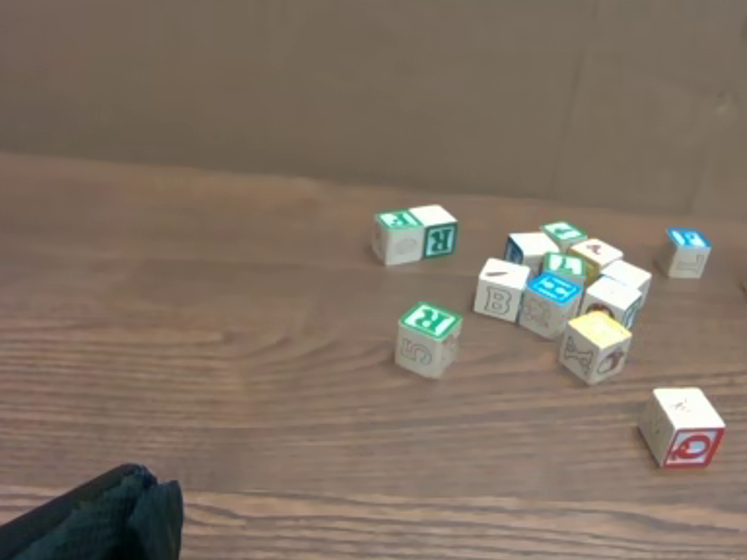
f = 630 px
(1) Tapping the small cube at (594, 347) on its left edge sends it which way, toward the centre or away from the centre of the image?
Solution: Away from the centre.
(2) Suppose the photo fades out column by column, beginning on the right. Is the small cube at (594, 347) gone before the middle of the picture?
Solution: Yes.
